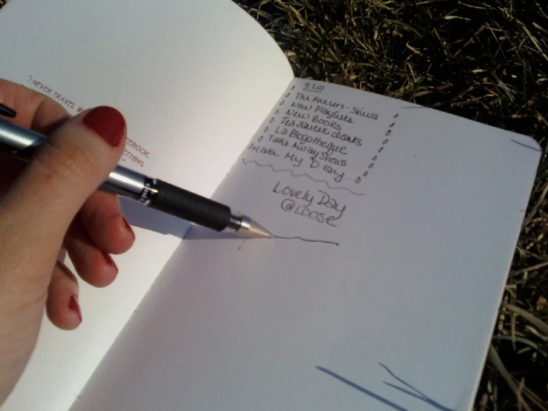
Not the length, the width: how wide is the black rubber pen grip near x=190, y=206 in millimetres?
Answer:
11
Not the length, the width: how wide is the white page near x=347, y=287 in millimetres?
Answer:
127
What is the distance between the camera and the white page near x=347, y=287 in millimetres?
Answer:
291
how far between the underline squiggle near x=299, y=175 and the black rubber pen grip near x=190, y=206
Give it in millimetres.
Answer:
57
